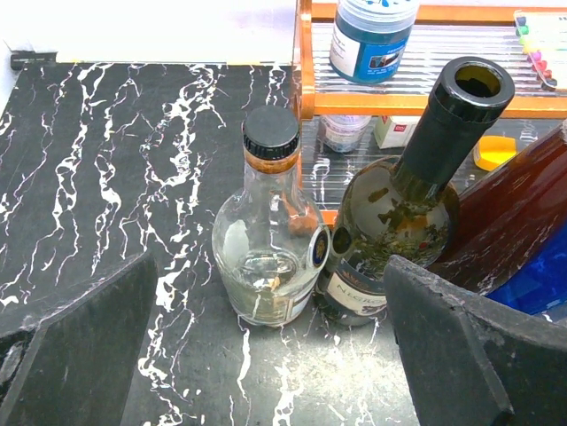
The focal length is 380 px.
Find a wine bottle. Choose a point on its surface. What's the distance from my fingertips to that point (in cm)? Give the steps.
Where the fingertips would meet: pixel (267, 262), depth ≈ 14.9 cm
Wine bottle: pixel (397, 217), depth ≈ 22.3 cm
Forward = object depth - fingertip depth = 22.3 - 14.9 = 7.4 cm
Right of the fingertips ≈ 7.4 cm
Down from the fingertips ≈ -1.7 cm
Distance = √(forward² + right² + down²) = √(7.4² + 7.4² + (-1.7)²) = 10.6 cm
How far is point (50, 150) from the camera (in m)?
0.490
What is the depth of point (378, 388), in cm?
36.4
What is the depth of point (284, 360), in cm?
37.4
